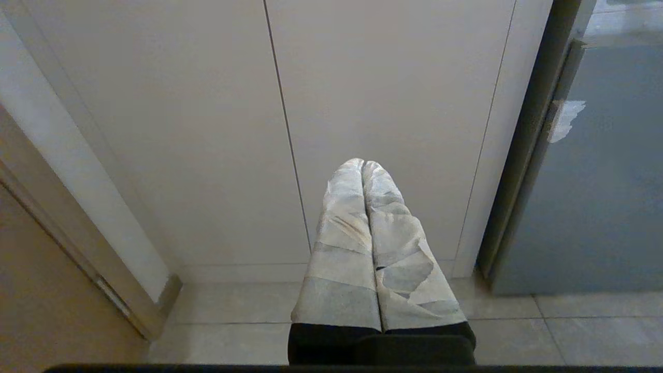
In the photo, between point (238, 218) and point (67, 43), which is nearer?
point (67, 43)

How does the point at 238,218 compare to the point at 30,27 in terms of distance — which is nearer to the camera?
the point at 30,27

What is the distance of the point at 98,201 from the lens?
991mm

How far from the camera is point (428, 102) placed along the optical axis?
835 millimetres

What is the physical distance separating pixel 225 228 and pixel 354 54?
70.1 cm

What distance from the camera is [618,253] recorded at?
3.261ft

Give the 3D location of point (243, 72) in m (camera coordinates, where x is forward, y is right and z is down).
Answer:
(0.808, -0.206, -0.281)

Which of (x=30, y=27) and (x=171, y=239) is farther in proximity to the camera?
(x=171, y=239)

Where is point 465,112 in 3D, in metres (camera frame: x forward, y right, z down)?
(0.848, 0.339, -0.197)

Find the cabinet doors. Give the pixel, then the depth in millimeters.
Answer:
[207,130], 909 millimeters

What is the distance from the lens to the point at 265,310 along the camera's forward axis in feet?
3.88

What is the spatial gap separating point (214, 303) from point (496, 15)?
1214 mm

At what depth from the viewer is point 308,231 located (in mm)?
1117

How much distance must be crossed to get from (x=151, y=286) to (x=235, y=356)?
1.286ft

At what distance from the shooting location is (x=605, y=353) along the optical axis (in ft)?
3.10

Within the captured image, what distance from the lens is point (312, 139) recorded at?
0.91 meters

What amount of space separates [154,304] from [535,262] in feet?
4.16

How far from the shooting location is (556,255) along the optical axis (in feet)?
3.31
